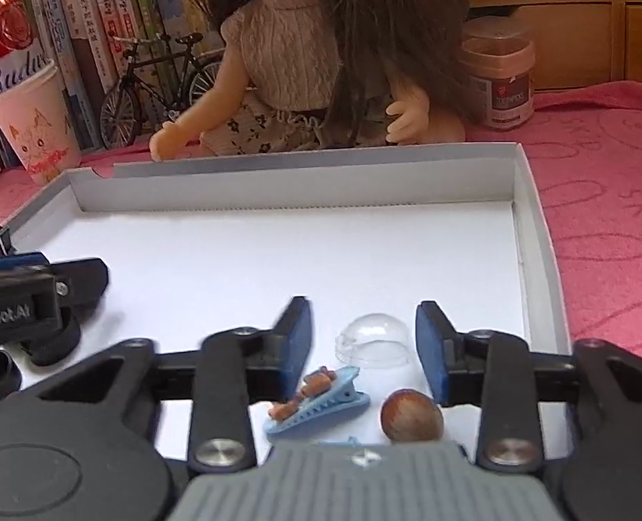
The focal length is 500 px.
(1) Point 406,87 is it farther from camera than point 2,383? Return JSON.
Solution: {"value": true}
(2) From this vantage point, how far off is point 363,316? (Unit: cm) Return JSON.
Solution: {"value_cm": 20.0}
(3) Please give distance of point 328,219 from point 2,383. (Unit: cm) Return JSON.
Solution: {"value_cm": 19.0}
